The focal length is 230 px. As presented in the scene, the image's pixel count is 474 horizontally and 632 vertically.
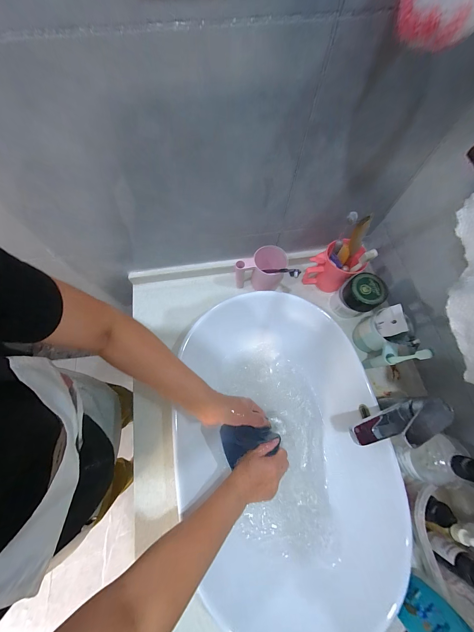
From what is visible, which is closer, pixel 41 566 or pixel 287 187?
pixel 41 566

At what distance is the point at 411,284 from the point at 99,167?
1.939ft

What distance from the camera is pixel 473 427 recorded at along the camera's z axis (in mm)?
400

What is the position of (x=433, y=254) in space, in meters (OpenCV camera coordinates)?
(0.359, -0.112, 0.425)

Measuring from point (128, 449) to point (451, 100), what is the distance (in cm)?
140.8

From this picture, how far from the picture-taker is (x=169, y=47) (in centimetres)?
21.9

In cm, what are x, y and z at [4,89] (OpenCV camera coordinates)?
(-23.9, -23.4, 24.0)

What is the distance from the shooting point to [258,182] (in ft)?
1.26

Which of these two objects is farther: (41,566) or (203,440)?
(203,440)

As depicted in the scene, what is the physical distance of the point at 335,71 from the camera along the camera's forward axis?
274 mm

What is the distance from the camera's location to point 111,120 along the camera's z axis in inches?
10.95

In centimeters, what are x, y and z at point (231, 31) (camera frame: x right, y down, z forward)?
(-0.5, -28.6, 23.4)

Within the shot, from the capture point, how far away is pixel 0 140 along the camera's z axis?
283 millimetres

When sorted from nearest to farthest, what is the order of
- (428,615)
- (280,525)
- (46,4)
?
(46,4) → (428,615) → (280,525)

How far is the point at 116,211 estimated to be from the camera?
39.8 centimetres

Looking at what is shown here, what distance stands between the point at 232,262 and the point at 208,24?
38.8cm

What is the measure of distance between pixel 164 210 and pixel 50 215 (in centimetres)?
18.9

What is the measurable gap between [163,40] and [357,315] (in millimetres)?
563

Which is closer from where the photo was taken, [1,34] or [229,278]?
[1,34]

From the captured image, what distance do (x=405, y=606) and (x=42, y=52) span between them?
818 mm

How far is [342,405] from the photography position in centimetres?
51.7

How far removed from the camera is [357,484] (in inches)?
18.39

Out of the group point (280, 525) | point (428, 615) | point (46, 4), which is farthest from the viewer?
point (280, 525)
